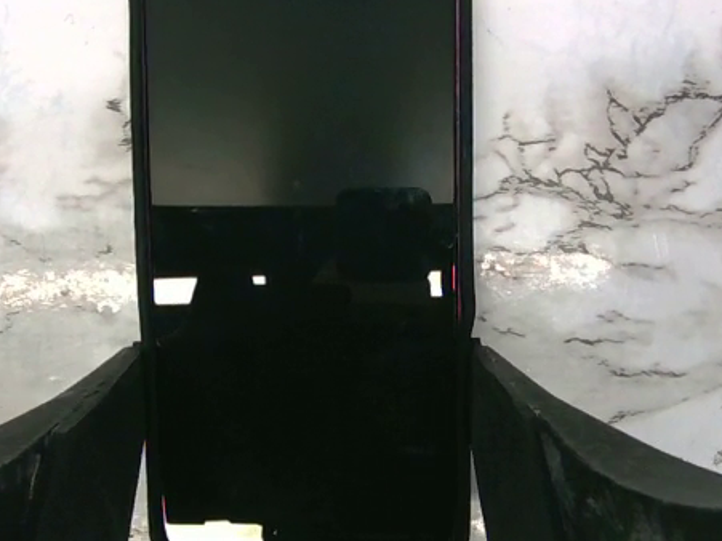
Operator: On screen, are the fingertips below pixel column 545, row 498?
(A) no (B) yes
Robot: (A)
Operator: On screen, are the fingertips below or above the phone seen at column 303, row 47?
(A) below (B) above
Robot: (A)
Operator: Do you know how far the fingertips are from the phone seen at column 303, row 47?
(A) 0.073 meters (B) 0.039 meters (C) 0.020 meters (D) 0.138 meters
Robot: (A)
